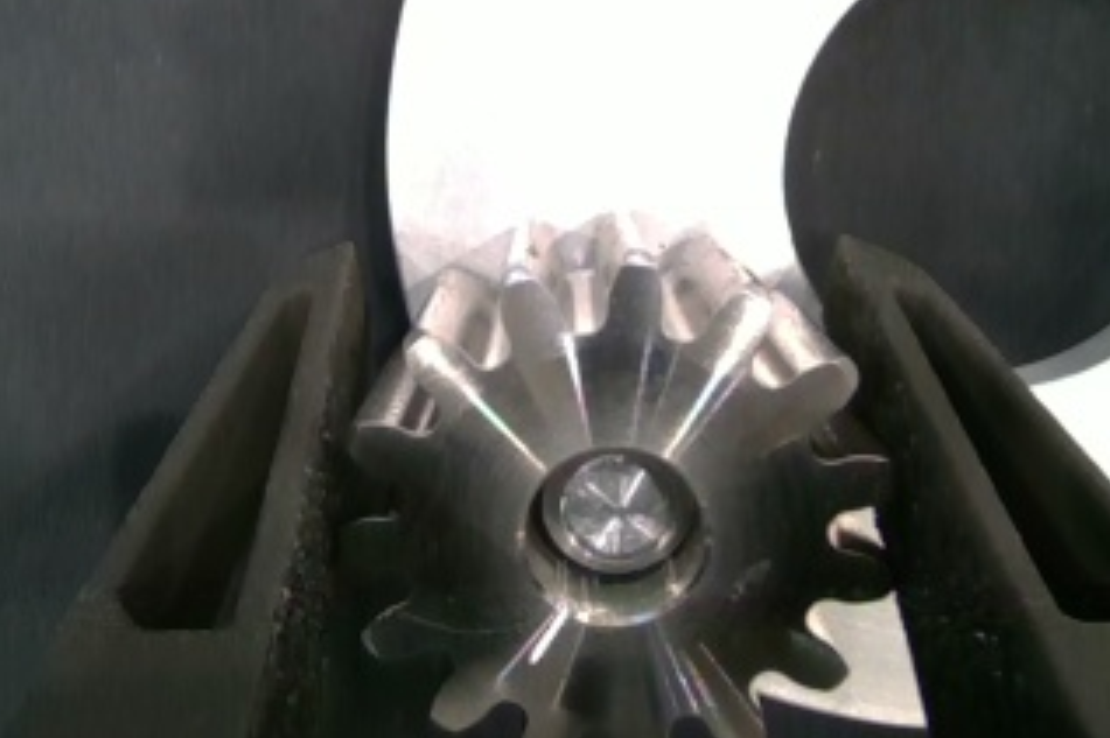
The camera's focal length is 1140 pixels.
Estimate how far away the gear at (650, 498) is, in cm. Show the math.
Real span: about 4.1 cm
Endpoints: (400, 498), (866, 498)
Span in pixels = 866 - 400 = 466 px
Distance = focal length * real span / span in pixels = 1140 * 4.1 / 466 = 10.0 cm
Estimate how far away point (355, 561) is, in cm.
10.3
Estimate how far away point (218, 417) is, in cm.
9.4
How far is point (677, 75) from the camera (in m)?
0.119
